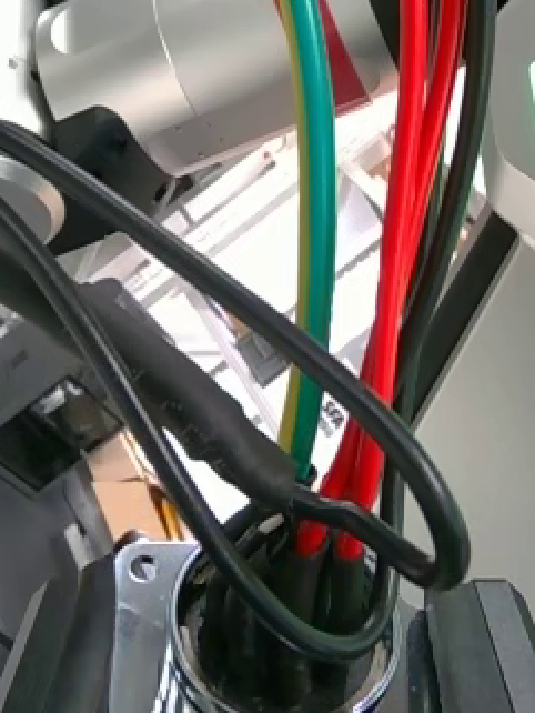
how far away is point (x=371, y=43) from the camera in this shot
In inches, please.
Approximately 11.8 in

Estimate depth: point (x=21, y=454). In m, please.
Approximately 2.806 m

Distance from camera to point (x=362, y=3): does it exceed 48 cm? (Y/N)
N

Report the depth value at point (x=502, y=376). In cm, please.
Approximately 17.7 cm

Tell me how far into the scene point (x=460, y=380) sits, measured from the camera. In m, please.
Approximately 0.186 m

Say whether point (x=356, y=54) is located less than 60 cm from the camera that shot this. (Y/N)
Y

